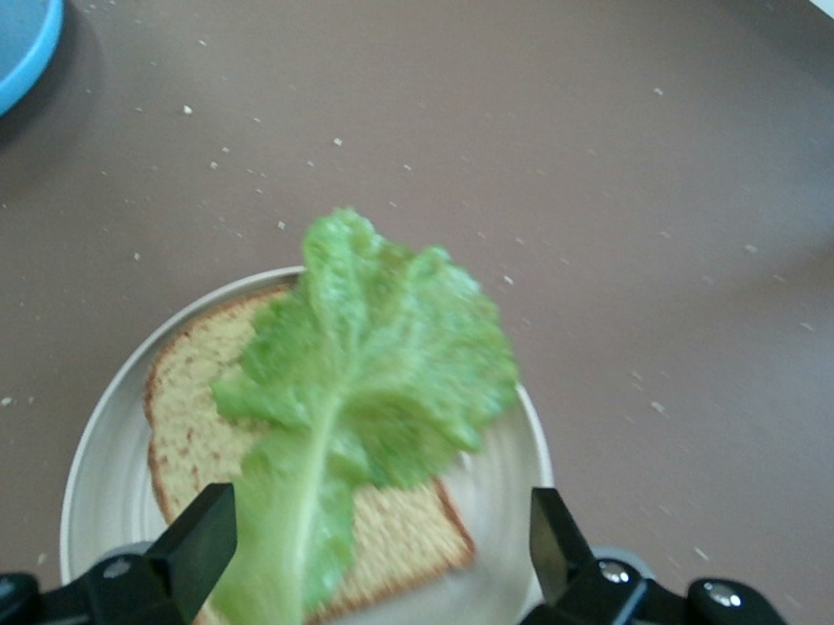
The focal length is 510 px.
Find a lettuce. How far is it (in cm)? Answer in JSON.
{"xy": [378, 370], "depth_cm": 20.1}
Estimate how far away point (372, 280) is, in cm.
21.7
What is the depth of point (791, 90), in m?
0.319
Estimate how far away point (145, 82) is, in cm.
31.0
